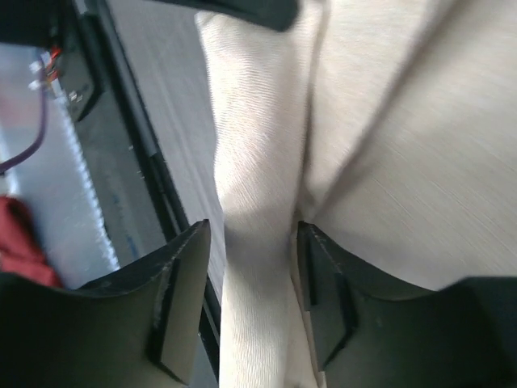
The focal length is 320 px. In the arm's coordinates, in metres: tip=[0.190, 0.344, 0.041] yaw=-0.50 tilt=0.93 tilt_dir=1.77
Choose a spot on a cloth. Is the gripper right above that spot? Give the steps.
Cloth: pixel (367, 119)
Where the gripper would land: (253, 231)
Error right in the image ≈ 0.041 m
Error up in the image ≈ 0.052 m
Image right, in the arm's axes = (cos(yaw), sin(yaw)) = (cos(-0.50), sin(-0.50)) = (0.878, -0.479)
Image up, in the arm's axes = (-sin(yaw), cos(yaw)) = (0.479, 0.878)
Move = error right × image right + error up × image up = 0.041 × (0.878, -0.479) + 0.052 × (0.479, 0.878) = (0.061, 0.026) m
New position = tip + move = (0.190, 0.344) + (0.061, 0.026) = (0.251, 0.370) m
Length of the move = √(0.061² + 0.026²) = 0.066 m
Lined up (within 0.02 m)? 0.066 ≥ 0.02, so no
